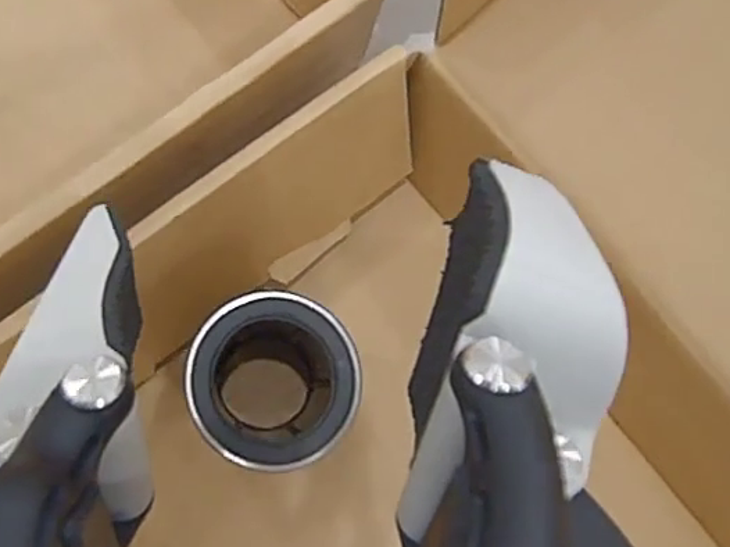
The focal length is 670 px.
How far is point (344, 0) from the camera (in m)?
0.226
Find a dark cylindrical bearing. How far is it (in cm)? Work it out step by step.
Position in the image: (286, 329)
Edges: (273, 290), (273, 469)
Span in the image = 469 - 290 = 179 px
Physical span ~ 5.0 cm
Depth = focal length * physical span / span in the image = 670 * 5.0 / 179 = 18.7 cm
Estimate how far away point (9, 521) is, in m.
0.070
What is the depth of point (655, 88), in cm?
19.1
